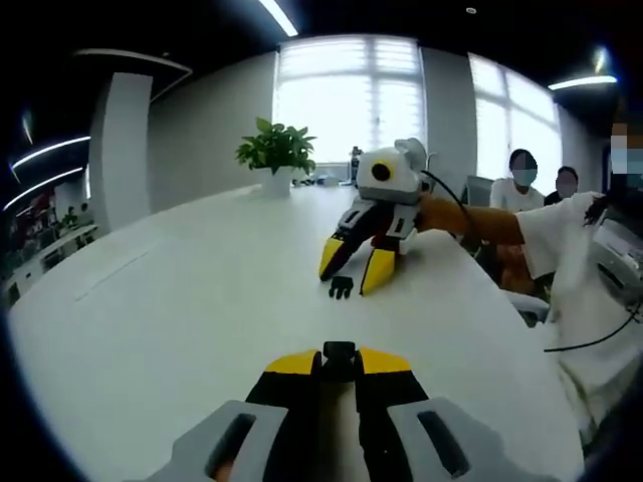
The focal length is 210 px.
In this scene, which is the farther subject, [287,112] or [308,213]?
[287,112]

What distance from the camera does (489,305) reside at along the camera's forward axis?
163 mm

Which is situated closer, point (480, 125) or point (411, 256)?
point (411, 256)

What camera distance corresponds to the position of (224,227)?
0.420 meters

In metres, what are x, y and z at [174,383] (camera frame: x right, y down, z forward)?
(-0.103, 0.087, 0.091)

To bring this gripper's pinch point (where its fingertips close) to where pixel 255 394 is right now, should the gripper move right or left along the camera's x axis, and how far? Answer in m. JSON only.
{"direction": "left", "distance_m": 0.025}

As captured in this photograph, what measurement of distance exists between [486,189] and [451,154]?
3.103 feet

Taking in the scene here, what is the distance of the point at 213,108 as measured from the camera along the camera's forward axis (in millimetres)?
1939

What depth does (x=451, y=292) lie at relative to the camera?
0.630ft

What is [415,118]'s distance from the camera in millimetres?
1865

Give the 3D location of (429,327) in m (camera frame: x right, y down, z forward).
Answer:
(0.079, 0.061, 0.149)

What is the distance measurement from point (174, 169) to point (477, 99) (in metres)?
4.057

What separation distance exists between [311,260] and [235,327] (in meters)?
0.138

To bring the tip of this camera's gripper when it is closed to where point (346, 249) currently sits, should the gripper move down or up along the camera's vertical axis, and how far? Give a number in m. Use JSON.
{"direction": "up", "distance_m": 0.053}

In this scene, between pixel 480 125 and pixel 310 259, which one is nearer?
pixel 310 259

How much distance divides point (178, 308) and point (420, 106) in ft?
8.477

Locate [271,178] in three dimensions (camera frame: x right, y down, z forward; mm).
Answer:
(-249, -311, 841)

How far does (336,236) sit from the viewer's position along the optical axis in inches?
9.48

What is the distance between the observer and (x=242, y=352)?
12.8cm

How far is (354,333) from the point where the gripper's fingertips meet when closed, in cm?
3.5

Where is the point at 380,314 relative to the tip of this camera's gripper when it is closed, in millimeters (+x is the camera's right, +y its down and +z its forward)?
(44, 2, 45)

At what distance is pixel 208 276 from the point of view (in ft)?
0.737

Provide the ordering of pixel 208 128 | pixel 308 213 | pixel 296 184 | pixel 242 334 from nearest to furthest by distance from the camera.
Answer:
pixel 242 334 → pixel 308 213 → pixel 296 184 → pixel 208 128

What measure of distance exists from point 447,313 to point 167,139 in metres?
3.607

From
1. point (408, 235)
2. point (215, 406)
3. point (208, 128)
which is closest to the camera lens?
point (215, 406)

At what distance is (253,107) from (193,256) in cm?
244.8

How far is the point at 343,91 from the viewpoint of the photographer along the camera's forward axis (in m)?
1.858
